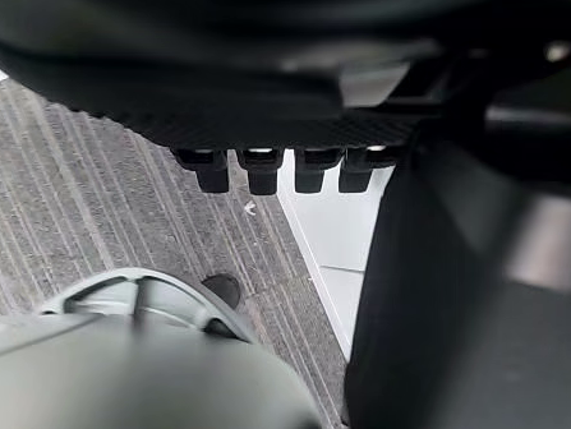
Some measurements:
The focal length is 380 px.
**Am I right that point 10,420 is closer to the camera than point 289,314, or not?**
yes

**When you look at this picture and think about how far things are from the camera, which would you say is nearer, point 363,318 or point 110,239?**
point 363,318

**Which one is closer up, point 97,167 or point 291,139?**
point 291,139

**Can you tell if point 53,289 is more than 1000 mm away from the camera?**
no

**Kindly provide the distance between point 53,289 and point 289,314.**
343 mm

